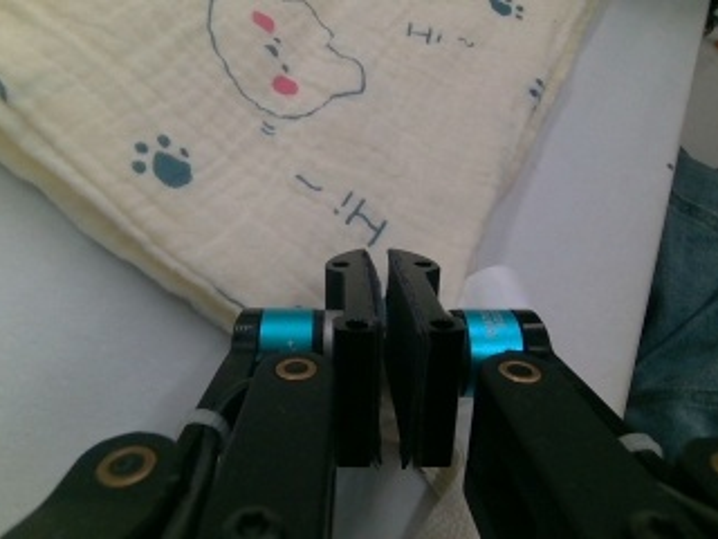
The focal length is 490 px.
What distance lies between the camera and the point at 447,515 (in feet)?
0.343

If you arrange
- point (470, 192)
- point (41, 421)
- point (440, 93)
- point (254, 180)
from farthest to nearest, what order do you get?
point (440, 93)
point (470, 192)
point (254, 180)
point (41, 421)

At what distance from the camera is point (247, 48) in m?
0.153

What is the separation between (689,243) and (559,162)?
17.7 centimetres

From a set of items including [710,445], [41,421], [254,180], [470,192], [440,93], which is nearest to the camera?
[710,445]

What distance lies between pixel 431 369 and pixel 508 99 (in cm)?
14.1

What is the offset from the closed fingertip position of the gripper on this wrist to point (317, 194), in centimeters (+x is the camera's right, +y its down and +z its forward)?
(-1.5, -2.9, 2.5)

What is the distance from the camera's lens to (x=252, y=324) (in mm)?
83

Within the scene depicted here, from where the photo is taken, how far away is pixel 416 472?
100 millimetres

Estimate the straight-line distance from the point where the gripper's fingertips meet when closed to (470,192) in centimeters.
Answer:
6.1

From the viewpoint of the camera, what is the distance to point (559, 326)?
0.138 m

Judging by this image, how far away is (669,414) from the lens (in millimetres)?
243

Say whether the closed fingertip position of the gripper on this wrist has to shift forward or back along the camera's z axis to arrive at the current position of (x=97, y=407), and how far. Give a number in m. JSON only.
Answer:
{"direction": "back", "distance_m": 0.018}

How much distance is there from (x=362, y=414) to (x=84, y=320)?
0.068 m

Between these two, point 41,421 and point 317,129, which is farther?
point 317,129

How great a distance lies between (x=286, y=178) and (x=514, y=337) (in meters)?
0.082

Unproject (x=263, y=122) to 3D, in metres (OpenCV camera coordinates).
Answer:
(-0.029, -0.044, 0.145)

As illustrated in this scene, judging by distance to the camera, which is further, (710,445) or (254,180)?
(254,180)

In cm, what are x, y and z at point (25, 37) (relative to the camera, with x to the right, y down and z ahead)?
(-8.3, -5.8, 11.6)

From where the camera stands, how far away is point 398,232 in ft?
0.457

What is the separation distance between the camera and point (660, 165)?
0.622ft

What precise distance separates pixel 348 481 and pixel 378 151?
9.7cm

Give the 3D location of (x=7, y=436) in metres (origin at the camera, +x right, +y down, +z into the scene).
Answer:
(-0.068, 0.032, 0.089)

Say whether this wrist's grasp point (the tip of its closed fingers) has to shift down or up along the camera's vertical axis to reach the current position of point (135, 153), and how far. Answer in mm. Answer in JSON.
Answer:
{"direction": "up", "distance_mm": 37}

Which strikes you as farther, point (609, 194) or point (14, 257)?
point (609, 194)

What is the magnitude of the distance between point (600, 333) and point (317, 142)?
0.099 metres

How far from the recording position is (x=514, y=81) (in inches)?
7.56
